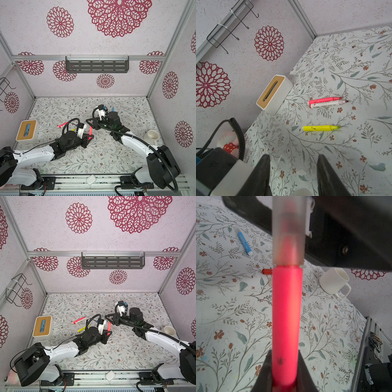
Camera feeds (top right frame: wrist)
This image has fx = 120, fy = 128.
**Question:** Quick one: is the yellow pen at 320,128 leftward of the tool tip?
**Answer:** No.

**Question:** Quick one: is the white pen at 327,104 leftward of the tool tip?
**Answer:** No.

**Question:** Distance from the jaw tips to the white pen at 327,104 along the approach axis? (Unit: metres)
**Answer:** The white pen at 327,104: 0.258 m.

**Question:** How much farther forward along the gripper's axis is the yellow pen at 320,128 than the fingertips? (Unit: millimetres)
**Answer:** Around 205 mm to go.

